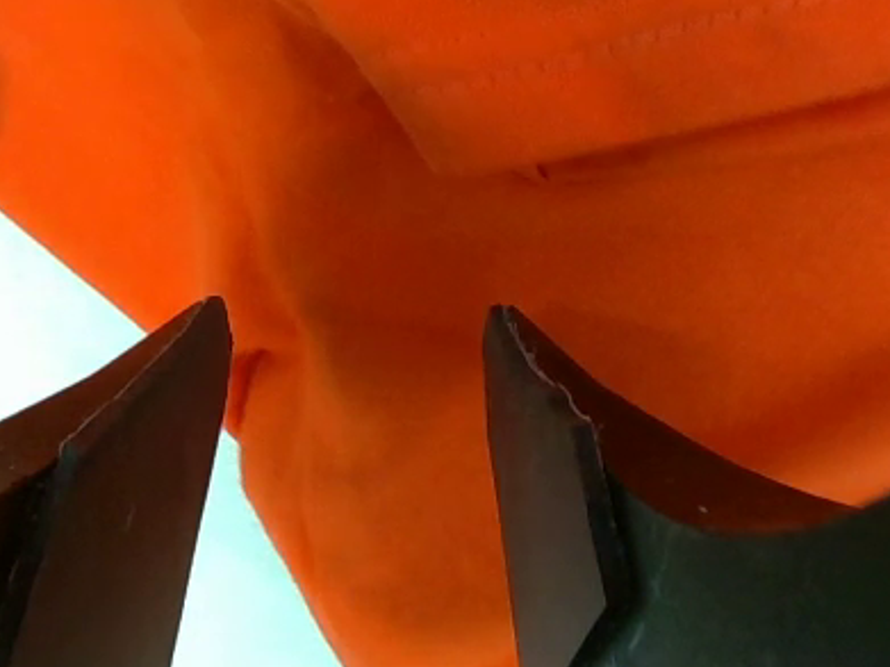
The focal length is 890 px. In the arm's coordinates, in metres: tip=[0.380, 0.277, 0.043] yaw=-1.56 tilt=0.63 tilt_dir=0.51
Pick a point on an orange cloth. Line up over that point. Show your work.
Orange cloth: at (661, 10)
Where the gripper would land: (374, 304)
Offset right in the picture ≈ 0.044 m
Offset up in the picture ≈ 0.053 m
Picture right, in the arm's axes = (cos(yaw), sin(yaw)) = (cos(-1.56), sin(-1.56)) = (0.011, -1.000)
Picture up, in the arm's axes = (-sin(yaw), cos(yaw)) = (1.000, 0.011)
Move = offset right × picture right + offset up × picture up = 0.044 × (0.011, -1.000) + 0.053 × (1.000, 0.011) = (0.053, -0.043) m
Target = tip + move = (0.380, 0.277) + (0.053, -0.043) = (0.433, 0.234) m
Distance to move = √(0.053² + (-0.043)²) = 0.068 m
Already lined up (within 0.02 m)? 0.068 ≥ 0.02, so no
